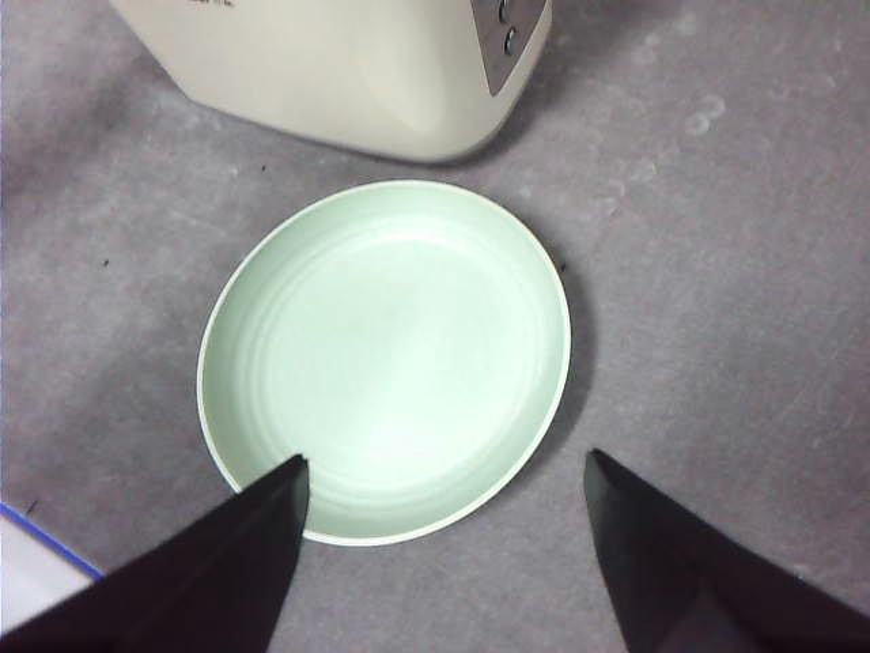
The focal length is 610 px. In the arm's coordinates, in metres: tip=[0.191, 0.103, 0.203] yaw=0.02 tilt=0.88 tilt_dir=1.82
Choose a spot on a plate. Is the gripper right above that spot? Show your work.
Plate: at (388, 339)
Going straight down, the gripper lands at: (549, 571)
Gap right in the picture ≈ -0.080 m
Gap up in the picture ≈ 0.120 m
Picture right, in the arm's axes = (cos(yaw), sin(yaw)) = (cos(0.02), sin(0.02)) = (1.000, 0.020)
Picture up, in the arm's axes = (-sin(yaw), cos(yaw)) = (-0.020, 1.000)
Move = gap right × picture right + gap up × picture up = -0.080 × (1.000, 0.020) + 0.120 × (-0.020, 1.000) = (-0.082, 0.118) m
Target = tip + move = (0.191, 0.103) + (-0.082, 0.118) = (0.109, 0.221) m
Distance to move = √((-0.082)² + 0.118²) = 0.144 m
Lined up (within 0.02 m)? 0.144 ≥ 0.02, so no
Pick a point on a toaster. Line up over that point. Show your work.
Toaster: at (415, 80)
Going straight down, the gripper lands at: (549, 571)
Gap right in the picture ≈ -0.041 m
Gap up in the picture ≈ 0.217 m
Picture right, in the arm's axes = (cos(yaw), sin(yaw)) = (cos(0.02), sin(0.02)) = (1.000, 0.020)
Picture up, in the arm's axes = (-sin(yaw), cos(yaw)) = (-0.020, 1.000)
Move = gap right × picture right + gap up × picture up = -0.041 × (1.000, 0.020) + 0.217 × (-0.020, 1.000) = (-0.045, 0.216) m
Target = tip + move = (0.191, 0.103) + (-0.045, 0.216) = (0.146, 0.319) m
Distance to move = √((-0.045)² + 0.216²) = 0.221 m
Lined up to begin with (within 0.02 m)? 0.221 ≥ 0.02, so no
